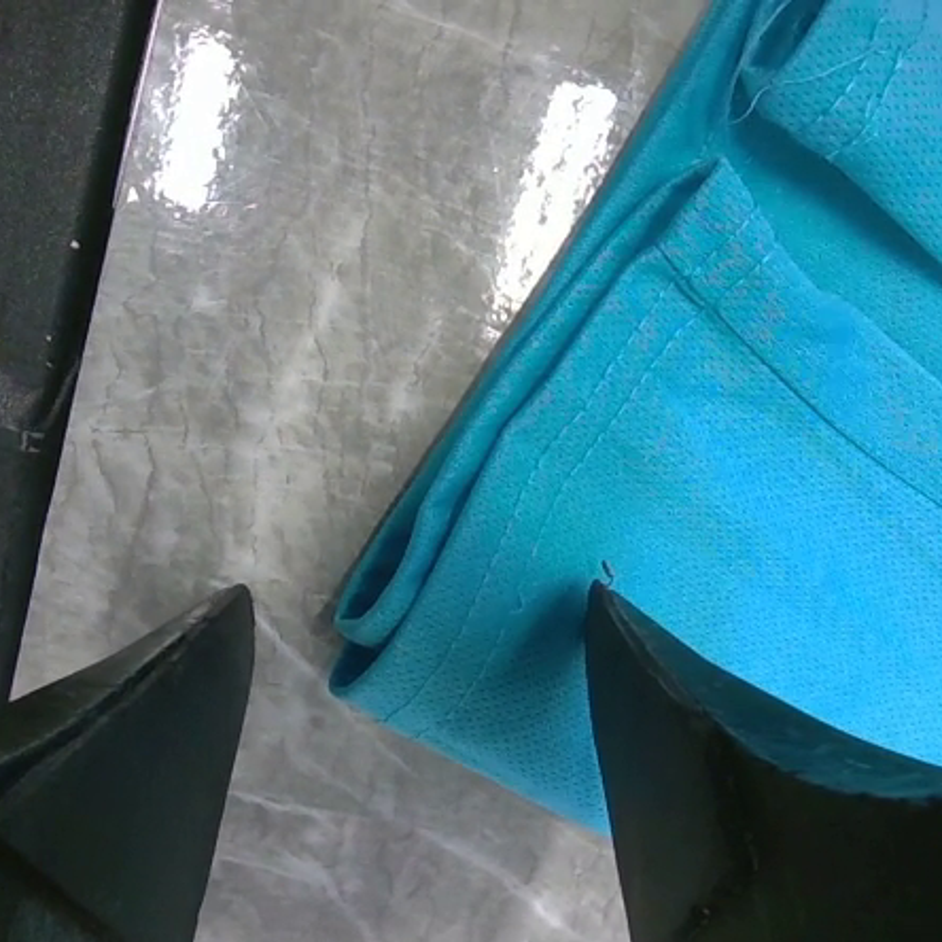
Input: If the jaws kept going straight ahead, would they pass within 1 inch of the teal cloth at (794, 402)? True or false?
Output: False
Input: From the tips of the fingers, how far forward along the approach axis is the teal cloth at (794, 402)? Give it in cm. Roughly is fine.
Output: 3
